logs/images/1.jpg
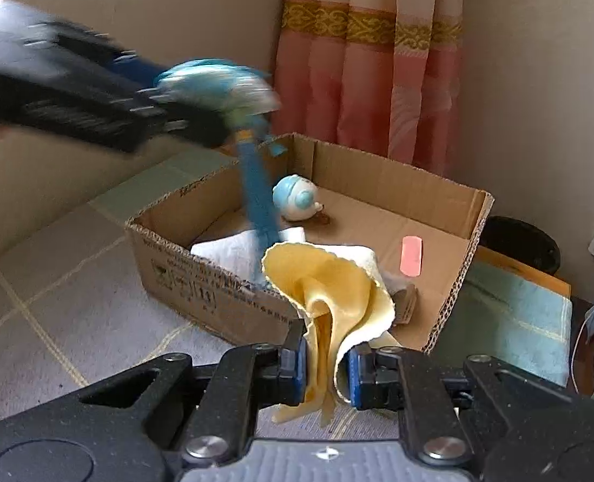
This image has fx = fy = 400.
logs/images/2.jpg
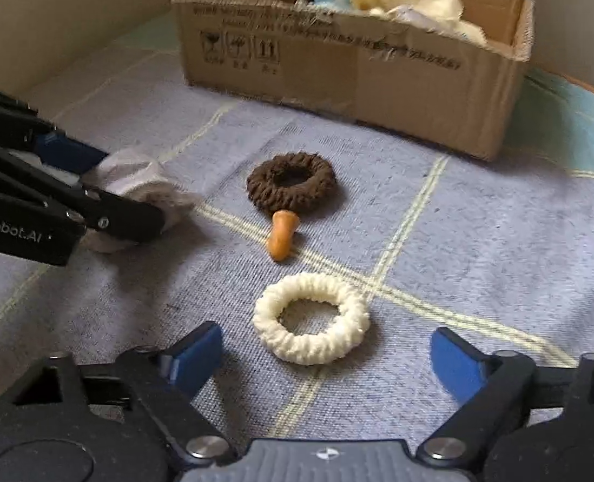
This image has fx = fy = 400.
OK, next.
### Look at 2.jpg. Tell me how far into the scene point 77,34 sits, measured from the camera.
Maybe 0.382 metres.

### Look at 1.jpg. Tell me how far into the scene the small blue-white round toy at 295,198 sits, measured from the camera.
About 0.401 metres from the camera.

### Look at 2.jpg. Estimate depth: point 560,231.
It's 0.197 metres away.

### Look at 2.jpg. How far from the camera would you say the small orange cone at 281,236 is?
That's 0.190 metres.

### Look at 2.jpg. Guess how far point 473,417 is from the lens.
Maybe 0.063 metres.

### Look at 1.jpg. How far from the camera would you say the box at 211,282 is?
Approximately 0.284 metres.

